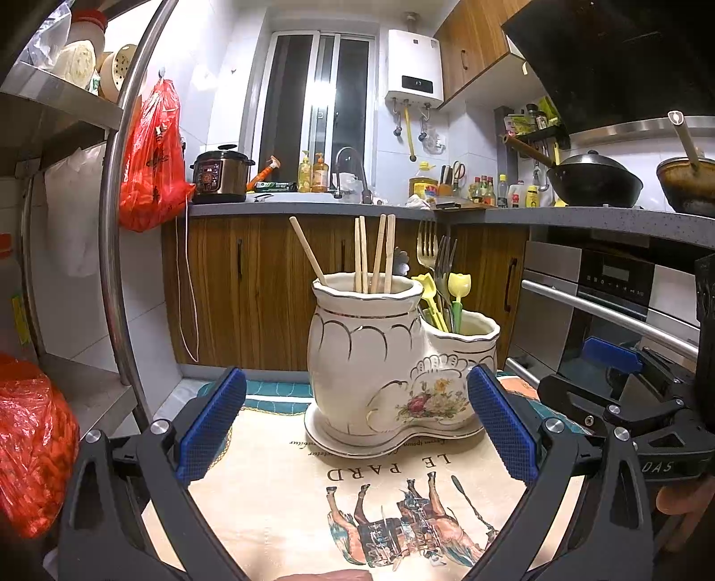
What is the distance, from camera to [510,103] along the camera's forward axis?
1098mm

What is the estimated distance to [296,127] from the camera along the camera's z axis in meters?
1.537

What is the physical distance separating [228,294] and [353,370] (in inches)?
39.05

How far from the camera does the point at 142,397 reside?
34.4cm

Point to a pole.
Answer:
(116,250)

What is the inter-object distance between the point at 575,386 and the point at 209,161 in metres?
1.314

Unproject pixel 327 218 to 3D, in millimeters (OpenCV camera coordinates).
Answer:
(-101, -284, 1014)

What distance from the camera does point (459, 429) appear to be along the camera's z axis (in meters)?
0.221

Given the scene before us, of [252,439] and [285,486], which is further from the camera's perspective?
[252,439]

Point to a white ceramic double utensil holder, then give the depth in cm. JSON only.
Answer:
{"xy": [393, 371], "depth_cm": 18.3}

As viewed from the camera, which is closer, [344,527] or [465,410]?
[344,527]

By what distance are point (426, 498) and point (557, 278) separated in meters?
0.574

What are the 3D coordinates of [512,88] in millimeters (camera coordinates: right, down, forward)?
(802, -1042, 930)

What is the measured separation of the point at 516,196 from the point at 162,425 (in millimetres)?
1500

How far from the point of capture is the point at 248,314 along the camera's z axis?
1.061 meters

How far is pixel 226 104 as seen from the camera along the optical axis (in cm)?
118.8

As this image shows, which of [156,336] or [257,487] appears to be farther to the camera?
[156,336]

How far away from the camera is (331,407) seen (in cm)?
20.0

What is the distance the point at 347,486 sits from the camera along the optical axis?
0.180 meters

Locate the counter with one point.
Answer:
[358,210]
